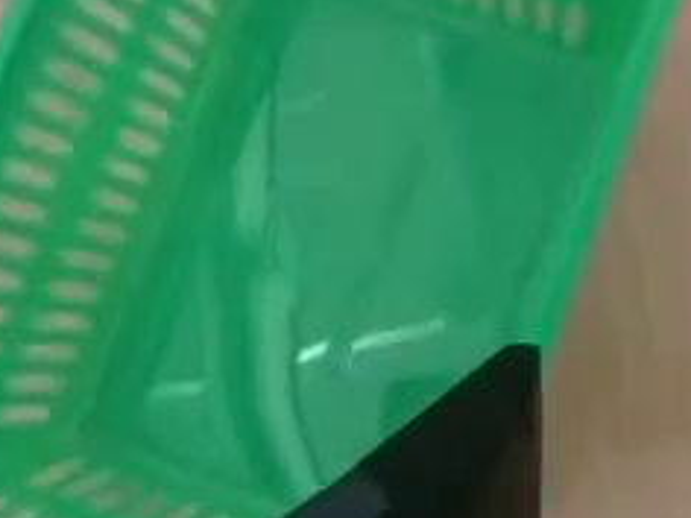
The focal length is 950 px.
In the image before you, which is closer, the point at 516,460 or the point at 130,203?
the point at 516,460

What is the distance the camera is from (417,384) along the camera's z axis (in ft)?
0.732

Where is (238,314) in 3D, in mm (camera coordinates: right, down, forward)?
(-23, 13, 234)

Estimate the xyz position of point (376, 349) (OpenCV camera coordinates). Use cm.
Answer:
(0.8, 2.1, 22.6)

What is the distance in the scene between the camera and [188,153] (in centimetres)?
23.7

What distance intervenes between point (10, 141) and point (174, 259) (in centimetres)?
5.3

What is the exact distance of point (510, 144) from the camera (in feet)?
0.730

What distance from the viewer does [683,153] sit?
214 mm

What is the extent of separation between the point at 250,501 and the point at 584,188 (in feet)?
0.367

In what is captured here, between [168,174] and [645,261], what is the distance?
4.46 inches

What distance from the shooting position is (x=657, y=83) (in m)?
0.217

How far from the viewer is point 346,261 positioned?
0.754ft

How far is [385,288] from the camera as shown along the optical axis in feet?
0.746

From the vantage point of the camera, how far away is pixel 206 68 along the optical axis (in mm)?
235

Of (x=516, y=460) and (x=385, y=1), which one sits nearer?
(x=516, y=460)

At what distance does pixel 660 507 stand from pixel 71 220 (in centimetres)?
14.3

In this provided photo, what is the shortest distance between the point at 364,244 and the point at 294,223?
17 mm

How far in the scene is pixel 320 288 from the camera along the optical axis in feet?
0.757

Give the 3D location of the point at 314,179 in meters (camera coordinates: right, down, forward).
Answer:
(-0.006, -0.019, 0.233)

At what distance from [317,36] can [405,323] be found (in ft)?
0.237
